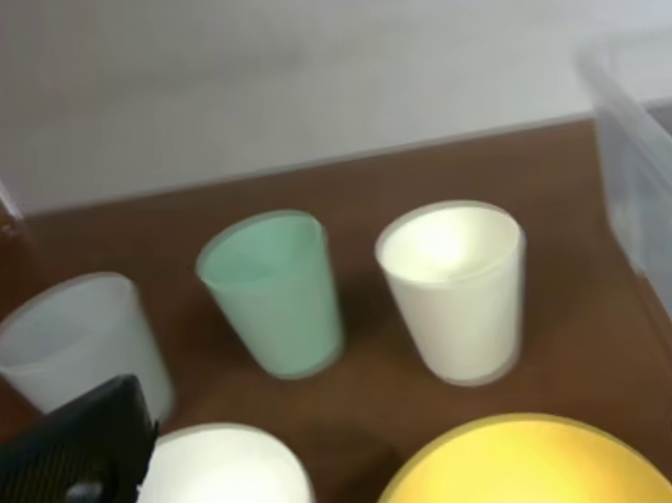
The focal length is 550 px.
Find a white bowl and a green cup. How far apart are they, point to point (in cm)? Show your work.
White bowl: pixel (223, 468), depth ≈ 25.9 cm
Green cup: pixel (261, 265), depth ≈ 36.9 cm
Gap in the image plane ≈ 8.5 cm
Depth gap = 36.9 - 25.9 = 11.0 cm
Straight-line distance = √(gap in the image plane² + depth gap²) = √(8.5² + 11.0²) = 13.9 cm
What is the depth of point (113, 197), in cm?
67.2
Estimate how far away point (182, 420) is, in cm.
33.6
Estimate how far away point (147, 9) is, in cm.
56.5
